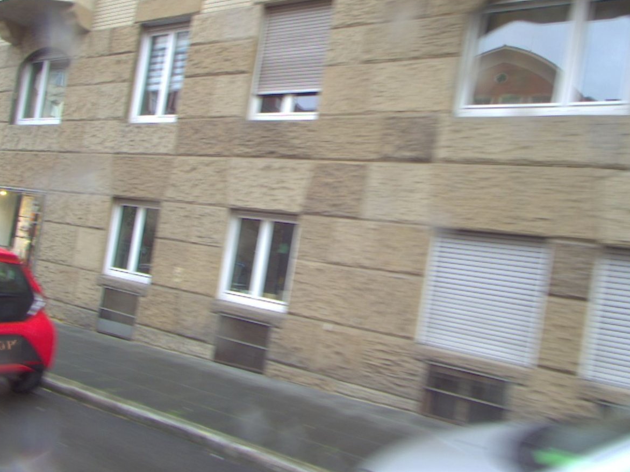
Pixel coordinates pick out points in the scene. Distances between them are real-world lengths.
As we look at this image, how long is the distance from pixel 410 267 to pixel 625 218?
2423 mm

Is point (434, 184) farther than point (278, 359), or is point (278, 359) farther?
point (278, 359)

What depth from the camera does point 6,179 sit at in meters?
12.2

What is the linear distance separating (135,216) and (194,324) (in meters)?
3.18

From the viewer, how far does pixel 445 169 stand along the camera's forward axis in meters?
6.55

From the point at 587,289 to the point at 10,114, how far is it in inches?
487

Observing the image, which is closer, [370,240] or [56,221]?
[370,240]

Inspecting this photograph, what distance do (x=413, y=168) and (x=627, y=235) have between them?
258 cm

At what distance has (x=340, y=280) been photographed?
23.4 ft

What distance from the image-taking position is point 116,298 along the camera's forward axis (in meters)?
9.76

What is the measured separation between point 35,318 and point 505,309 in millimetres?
5040

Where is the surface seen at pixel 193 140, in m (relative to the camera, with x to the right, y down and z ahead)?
(-2.00, -1.50, 9.07)

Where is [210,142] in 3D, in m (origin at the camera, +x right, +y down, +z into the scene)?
(-1.68, -1.45, 8.83)

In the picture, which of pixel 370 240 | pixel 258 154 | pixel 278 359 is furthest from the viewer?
pixel 258 154

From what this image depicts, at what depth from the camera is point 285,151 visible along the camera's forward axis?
26.2 feet

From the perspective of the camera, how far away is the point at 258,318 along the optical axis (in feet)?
25.5

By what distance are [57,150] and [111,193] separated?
209 centimetres

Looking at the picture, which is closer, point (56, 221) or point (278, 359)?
point (278, 359)

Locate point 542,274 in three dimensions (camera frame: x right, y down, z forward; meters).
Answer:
(2.58, 0.41, 5.88)

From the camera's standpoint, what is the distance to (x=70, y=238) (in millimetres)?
10542

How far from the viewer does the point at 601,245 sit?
5461mm

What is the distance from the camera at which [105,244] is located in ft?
32.9

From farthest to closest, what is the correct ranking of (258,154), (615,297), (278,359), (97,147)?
(97,147)
(258,154)
(278,359)
(615,297)
